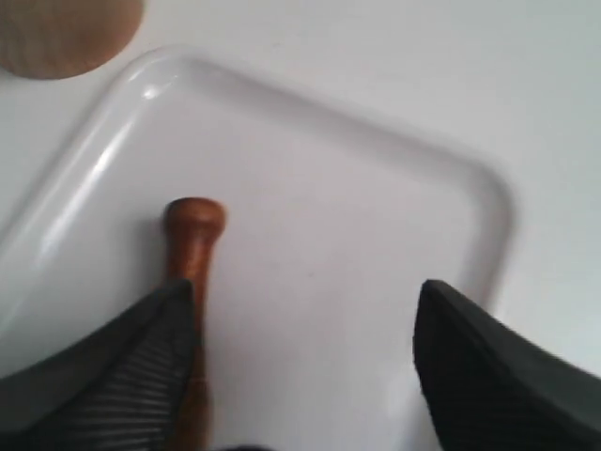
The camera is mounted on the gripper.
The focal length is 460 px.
Question: Is the camera more than 30 centimetres away from the pestle @ (194,236)? Return a boolean.
Answer: false

Question: Looking from the camera, how much further away is pixel (359,369) than pixel (437,363) in centimetres? Leave out the unit.
Answer: 8.6

Question: From where this photo was taken, how far away is pixel (290,309) in centimetres? Leave out the unit.
Answer: 19.6

Question: Calculate the distance from the pestle @ (194,236) to pixel (135,345). Use centimetres. Leave out the unit.
Answer: 9.9

Question: How long would a straight line from pixel (290,309) to pixel (290,393) be in centimetres? Leave out the unit.
Answer: 3.2

Question: Camera distance of pixel (244,159) in centimetres? Leave out the unit.
Answer: 21.8

Question: How far from the camera would you say pixel (94,382) is in centimetres? Leave out the unit.
Answer: 6.8

Question: Range to pixel (135,345) in centimetres? Leave out the unit.
Answer: 8.2

